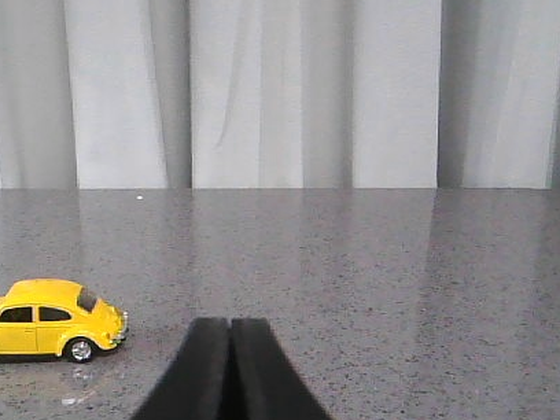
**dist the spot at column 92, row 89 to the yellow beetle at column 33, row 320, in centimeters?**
39.3

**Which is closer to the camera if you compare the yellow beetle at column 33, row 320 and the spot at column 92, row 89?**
yellow beetle at column 33, row 320

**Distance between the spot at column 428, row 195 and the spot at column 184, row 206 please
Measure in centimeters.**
26.7

